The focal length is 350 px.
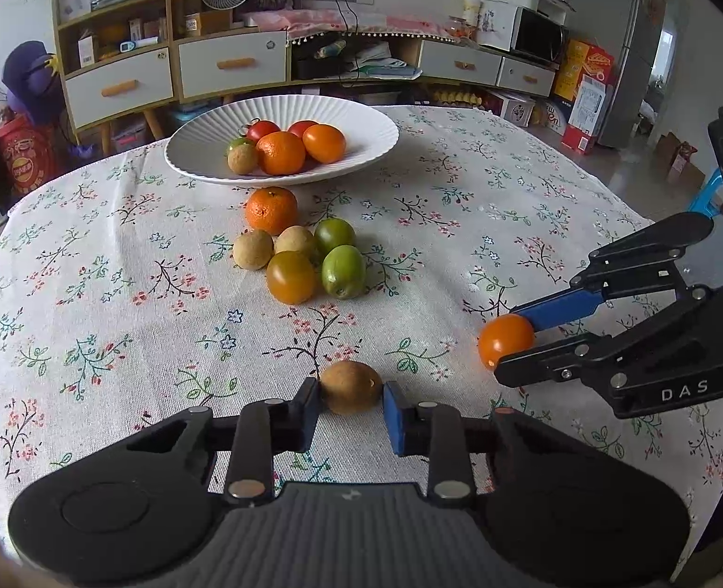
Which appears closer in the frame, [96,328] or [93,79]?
[96,328]

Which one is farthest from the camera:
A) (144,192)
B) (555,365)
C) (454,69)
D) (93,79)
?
(454,69)

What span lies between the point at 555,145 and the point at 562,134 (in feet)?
0.839

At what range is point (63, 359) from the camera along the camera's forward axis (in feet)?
0.498

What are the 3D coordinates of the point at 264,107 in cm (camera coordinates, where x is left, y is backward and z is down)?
(10.6, -33.9, -20.9)

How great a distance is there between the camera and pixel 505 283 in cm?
23.6

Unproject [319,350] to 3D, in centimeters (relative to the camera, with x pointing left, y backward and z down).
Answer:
(2.2, -18.3, 3.0)

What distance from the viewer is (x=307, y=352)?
0.181 meters

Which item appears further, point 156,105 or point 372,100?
point 372,100

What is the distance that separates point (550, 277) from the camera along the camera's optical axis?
0.811ft

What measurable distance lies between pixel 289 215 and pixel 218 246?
5.6 cm

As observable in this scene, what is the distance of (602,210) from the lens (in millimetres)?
339

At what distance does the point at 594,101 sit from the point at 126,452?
209.4 centimetres

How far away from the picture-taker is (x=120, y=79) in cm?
73.1

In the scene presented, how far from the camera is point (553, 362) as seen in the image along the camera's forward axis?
13.7cm

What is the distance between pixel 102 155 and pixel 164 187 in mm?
1042

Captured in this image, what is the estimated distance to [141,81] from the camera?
77.9 centimetres

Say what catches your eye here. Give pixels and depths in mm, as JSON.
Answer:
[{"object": "ribbed plate", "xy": [361, 127], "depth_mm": 320}, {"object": "orange-yellow tomato", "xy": [324, 143], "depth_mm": 268}, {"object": "orange mandarin", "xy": [280, 152], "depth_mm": 260}, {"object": "amber tomato", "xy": [291, 277], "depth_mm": 191}, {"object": "cloth", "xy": [454, 230], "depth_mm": 269}, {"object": "brown longan", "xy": [352, 386], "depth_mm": 147}]
